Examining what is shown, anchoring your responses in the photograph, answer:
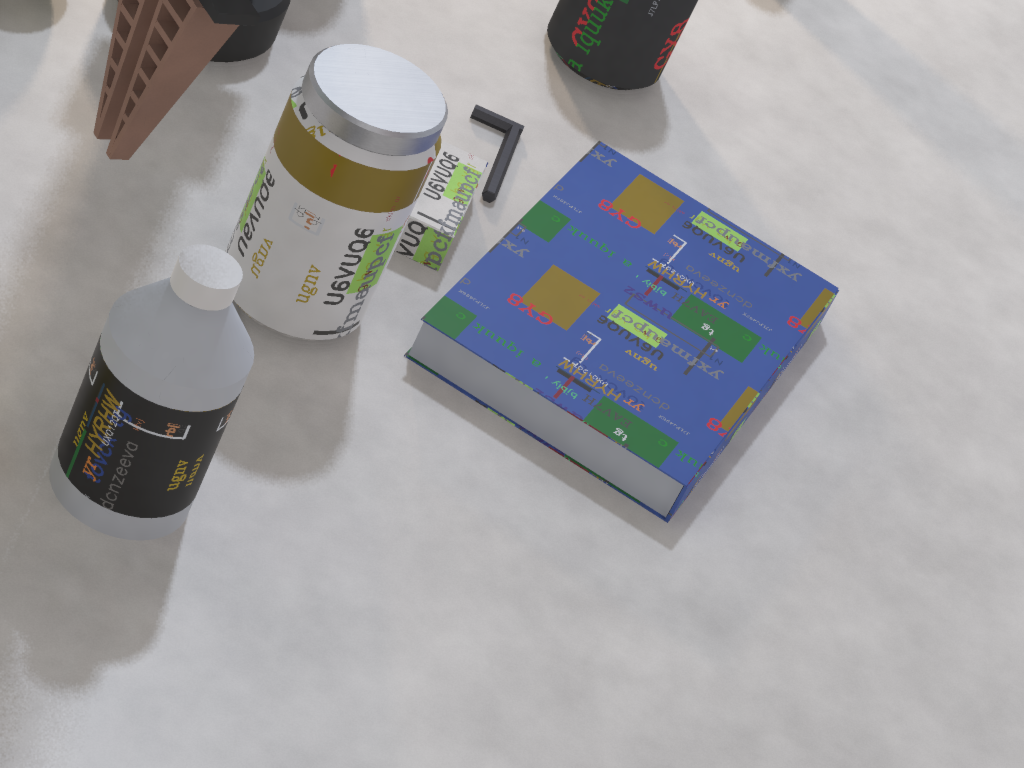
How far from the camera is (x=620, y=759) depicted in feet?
4.88

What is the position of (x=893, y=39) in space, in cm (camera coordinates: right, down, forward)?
(25.4, -23.0, 210.8)

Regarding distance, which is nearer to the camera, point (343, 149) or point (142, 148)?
point (343, 149)

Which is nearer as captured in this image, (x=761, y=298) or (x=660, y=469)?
(x=660, y=469)

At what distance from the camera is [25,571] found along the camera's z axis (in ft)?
4.70

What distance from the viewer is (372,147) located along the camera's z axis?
1552 mm

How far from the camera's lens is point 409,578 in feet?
5.01

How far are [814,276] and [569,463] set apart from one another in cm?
24.3

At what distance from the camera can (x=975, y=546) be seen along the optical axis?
1.72m

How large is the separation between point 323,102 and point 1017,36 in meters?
0.77

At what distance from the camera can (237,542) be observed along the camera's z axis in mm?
1500

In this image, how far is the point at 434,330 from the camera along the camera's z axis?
164.2 centimetres

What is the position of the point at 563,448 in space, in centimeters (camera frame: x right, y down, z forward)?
(2.7, 3.3, 164.2)

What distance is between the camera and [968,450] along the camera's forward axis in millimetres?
1784

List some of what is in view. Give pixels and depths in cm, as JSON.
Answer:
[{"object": "jar", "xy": [336, 191], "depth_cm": 156.6}, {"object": "bottle", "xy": [155, 400], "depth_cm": 142.0}]

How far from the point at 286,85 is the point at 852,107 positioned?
410mm

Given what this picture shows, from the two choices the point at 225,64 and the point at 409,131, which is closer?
the point at 409,131

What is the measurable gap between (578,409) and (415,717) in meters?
0.24
